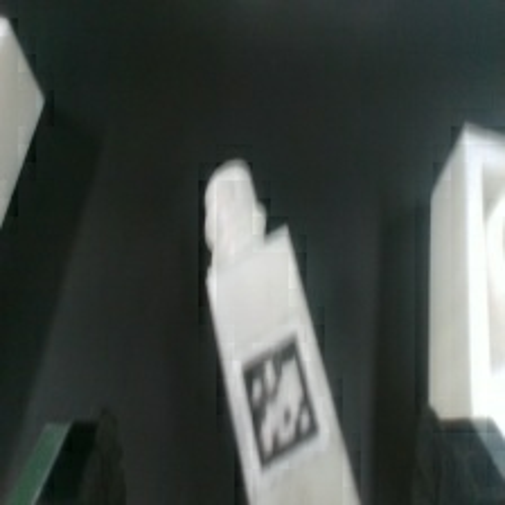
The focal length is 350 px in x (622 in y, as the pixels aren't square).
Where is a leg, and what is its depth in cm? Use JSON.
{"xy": [260, 316], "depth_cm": 11.6}
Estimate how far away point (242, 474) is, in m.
0.133
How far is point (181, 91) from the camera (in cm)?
17.7
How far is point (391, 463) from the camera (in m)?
0.133
